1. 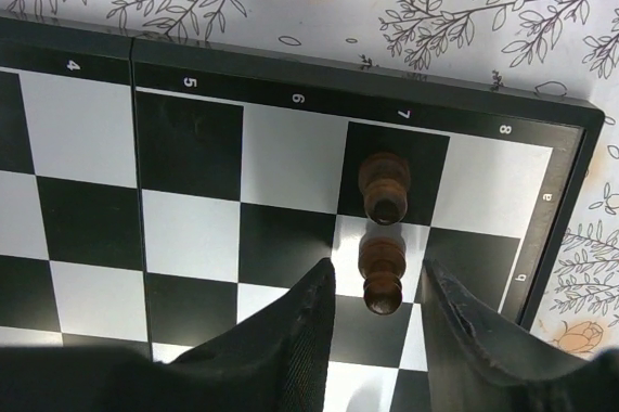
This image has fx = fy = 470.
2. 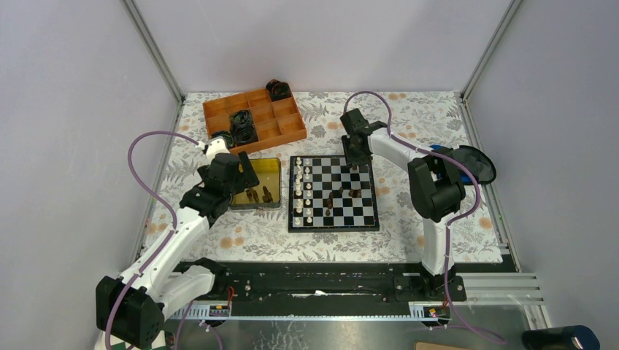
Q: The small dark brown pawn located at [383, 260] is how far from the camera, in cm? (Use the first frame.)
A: about 15.0 centimeters
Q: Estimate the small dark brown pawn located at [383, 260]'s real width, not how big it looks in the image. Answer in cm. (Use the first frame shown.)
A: about 1.2 centimeters
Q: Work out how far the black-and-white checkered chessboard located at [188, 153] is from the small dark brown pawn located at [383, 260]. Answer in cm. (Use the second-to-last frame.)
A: about 6.9 centimeters
